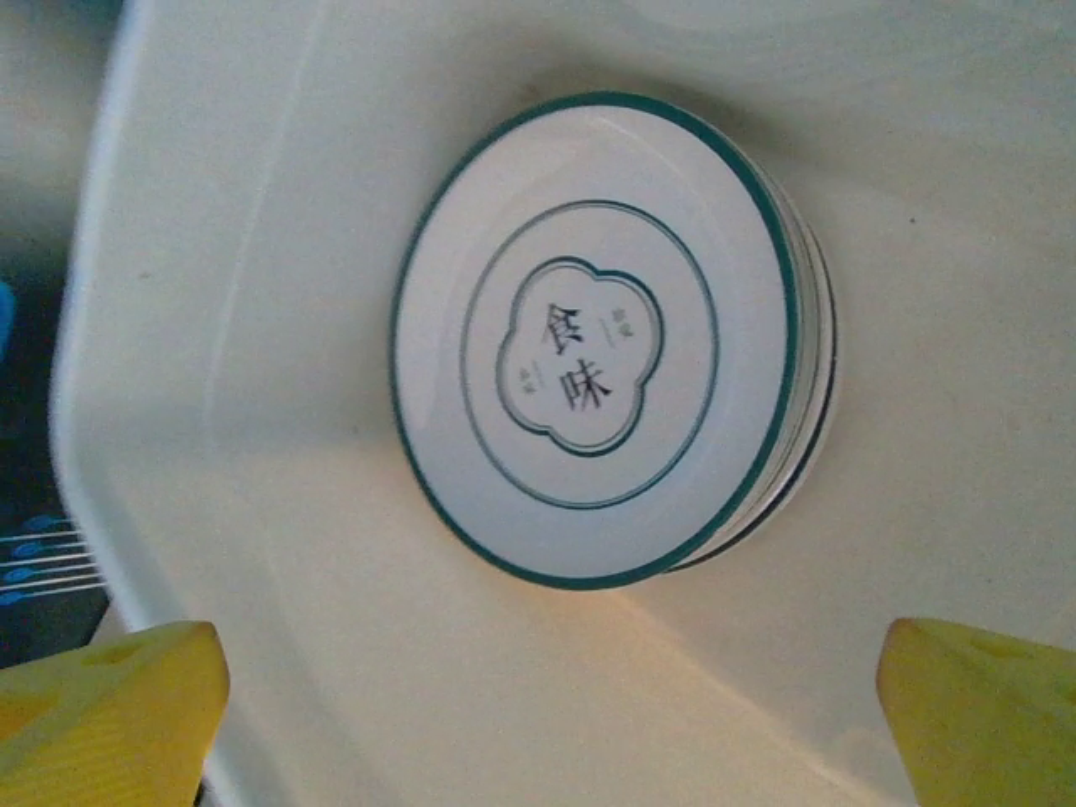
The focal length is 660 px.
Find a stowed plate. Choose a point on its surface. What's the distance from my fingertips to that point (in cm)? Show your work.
Where the fingertips would meet: pixel (550, 654), depth ≈ 9.3 cm
Stowed plate: pixel (596, 327), depth ≈ 24.9 cm
Forward = object depth - fingertip depth = 24.9 - 9.3 = 15.6 cm
Right of the fingertips ≈ 2.0 cm
Down from the fingertips ≈ -6.6 cm
Distance = √(forward² + right² + down²) = √(15.6² + 2.0² + (-6.6)²) = 17.1 cm
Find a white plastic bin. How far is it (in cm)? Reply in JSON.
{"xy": [278, 138], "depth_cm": 23.1}
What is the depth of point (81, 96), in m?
0.32
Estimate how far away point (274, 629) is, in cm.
20.6
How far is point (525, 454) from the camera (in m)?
0.27
